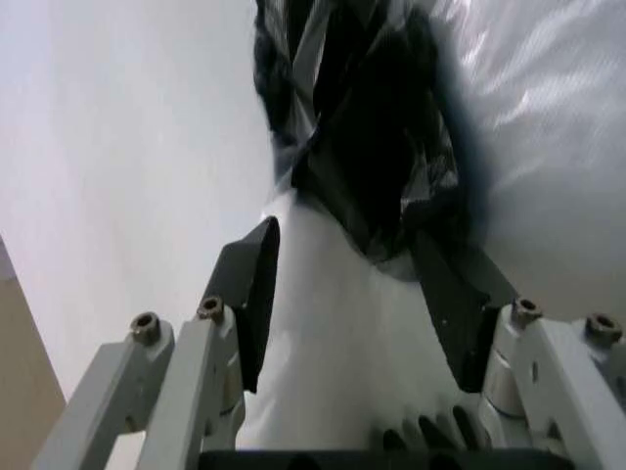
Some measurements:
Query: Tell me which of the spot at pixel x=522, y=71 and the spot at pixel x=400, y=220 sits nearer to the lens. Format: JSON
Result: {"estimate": "spot at pixel x=522, y=71"}
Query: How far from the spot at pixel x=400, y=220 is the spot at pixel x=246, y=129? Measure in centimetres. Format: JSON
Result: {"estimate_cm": 10.9}
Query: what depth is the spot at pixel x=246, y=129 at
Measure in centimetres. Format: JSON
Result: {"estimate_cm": 18.8}
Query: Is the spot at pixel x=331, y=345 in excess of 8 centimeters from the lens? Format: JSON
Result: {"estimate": true}
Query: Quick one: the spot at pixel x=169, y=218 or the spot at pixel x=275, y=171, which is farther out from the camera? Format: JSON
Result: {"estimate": "spot at pixel x=169, y=218"}
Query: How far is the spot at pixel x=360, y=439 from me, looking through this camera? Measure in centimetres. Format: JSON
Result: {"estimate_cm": 15.1}
